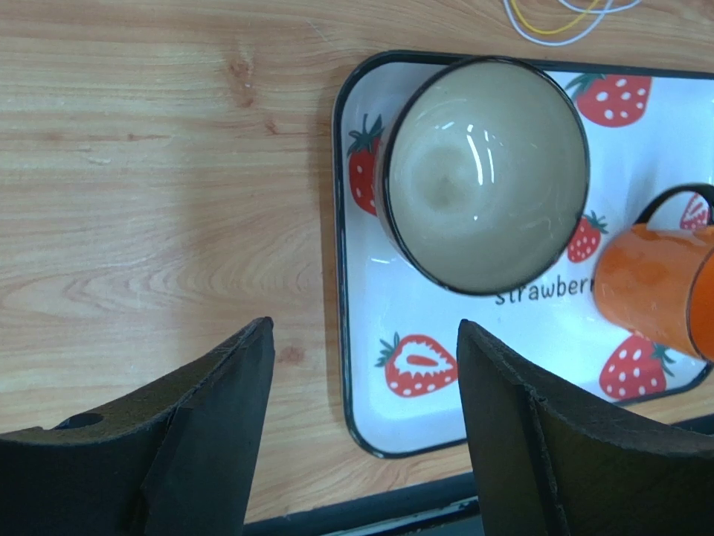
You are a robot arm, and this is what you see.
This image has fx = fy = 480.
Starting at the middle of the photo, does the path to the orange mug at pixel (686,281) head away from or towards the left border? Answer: away from
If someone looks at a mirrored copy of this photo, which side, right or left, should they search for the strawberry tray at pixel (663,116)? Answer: left
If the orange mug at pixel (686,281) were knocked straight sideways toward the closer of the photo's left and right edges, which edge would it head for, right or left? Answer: right
